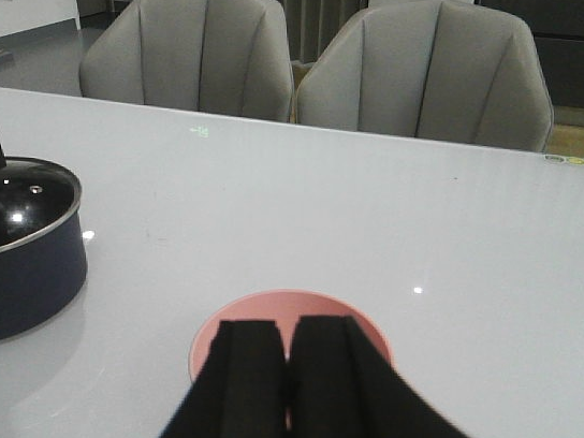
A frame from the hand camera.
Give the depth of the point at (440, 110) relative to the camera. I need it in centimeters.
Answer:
108.6 centimeters
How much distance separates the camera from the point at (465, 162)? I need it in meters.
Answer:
0.776 meters
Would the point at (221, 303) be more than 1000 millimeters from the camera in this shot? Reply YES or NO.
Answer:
NO
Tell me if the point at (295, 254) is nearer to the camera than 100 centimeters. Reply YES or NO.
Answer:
YES
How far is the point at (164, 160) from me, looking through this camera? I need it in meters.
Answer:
0.750 meters
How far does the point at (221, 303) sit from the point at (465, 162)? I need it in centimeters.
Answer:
45.8 centimeters
